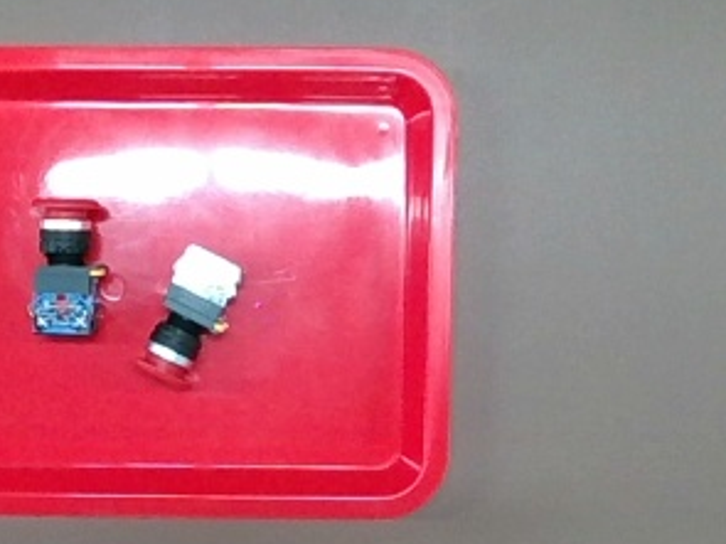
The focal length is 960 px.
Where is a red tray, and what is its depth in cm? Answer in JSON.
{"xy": [296, 161], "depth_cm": 56.0}
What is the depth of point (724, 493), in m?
0.580
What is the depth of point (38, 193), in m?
0.563
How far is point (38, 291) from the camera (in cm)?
54.0
